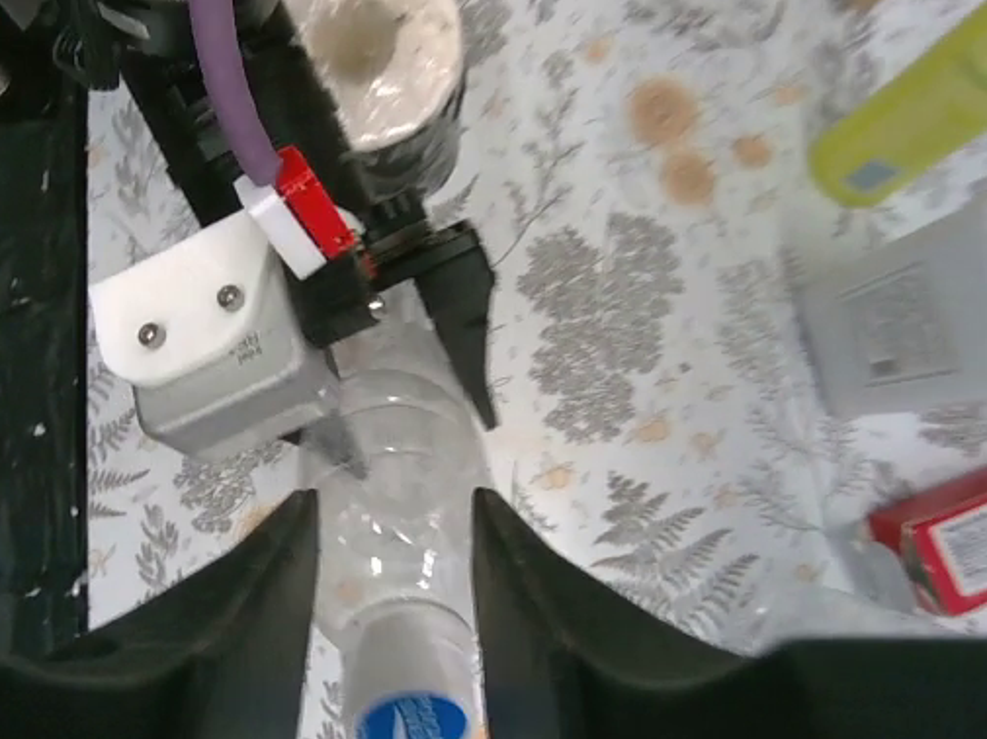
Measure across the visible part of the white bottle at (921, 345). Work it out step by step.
Actual span: about 7.5 cm
Opposite edges: (911, 234), (928, 407)
Span in pixels = sqrt((928 - 911)^2 + (407 - 234)^2) = 174 px
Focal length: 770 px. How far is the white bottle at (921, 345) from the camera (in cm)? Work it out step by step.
Depth = focal length * actual span / span in pixels = 770 * 7.5 / 174 = 33.2 cm
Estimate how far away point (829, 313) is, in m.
0.39
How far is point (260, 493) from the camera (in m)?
0.43
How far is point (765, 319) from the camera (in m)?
0.42
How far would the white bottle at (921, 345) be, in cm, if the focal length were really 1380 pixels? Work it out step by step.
Depth = focal length * actual span / span in pixels = 1380 * 7.5 / 174 = 59.5 cm
